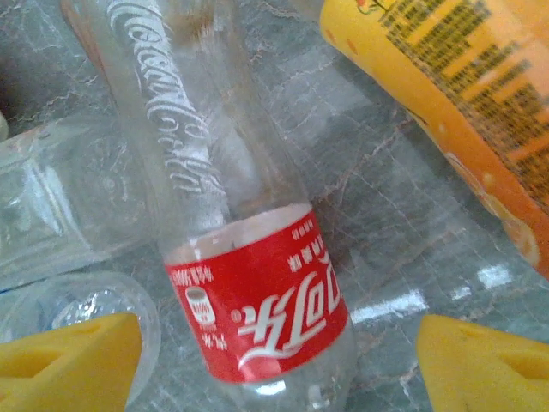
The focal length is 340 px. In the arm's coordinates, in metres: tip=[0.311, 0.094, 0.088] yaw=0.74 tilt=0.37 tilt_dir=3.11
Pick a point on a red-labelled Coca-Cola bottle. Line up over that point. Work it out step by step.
Red-labelled Coca-Cola bottle: pixel (256, 318)
Going straight down, the gripper lands at: (292, 303)
Gap right in the image ≈ -0.010 m
Gap up in the image ≈ -0.004 m
Image right, in the arm's axes = (cos(yaw), sin(yaw)) = (cos(0.74), sin(0.74)) = (0.738, 0.674)
Image up, in the arm's axes = (-sin(yaw), cos(yaw)) = (-0.674, 0.738)
Move = gap right × image right + gap up × image up = -0.010 × (0.738, 0.674) + (-0.004) × (-0.674, 0.738) = (-0.005, -0.010) m
Goal = tip + move = (0.311, 0.094) + (-0.005, -0.010) = (0.306, 0.084) m
Length of the move = √((-0.005)² + (-0.010)²) = 0.011 m
Lined up before moving (within 0.02 m)? 0.011 < 0.02, so yes
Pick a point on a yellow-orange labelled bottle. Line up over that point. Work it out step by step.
Yellow-orange labelled bottle: pixel (446, 95)
Going straight down, the gripper lands at: (292, 303)
Gap right in the image ≈ 0.042 m
Gap up in the image ≈ 0.063 m
Image right, in the arm's axes = (cos(yaw), sin(yaw)) = (cos(0.74), sin(0.74)) = (0.738, 0.674)
Image up, in the arm's axes = (-sin(yaw), cos(yaw)) = (-0.674, 0.738)
Move = gap right × image right + gap up × image up = 0.042 × (0.738, 0.674) + 0.063 × (-0.674, 0.738) = (-0.011, 0.075) m
Goal = tip + move = (0.311, 0.094) + (-0.011, 0.075) = (0.300, 0.169) m
Length of the move = √((-0.011)² + 0.075²) = 0.076 m
Lined up before moving (within 0.02 m)? 0.076 ≥ 0.02, so no
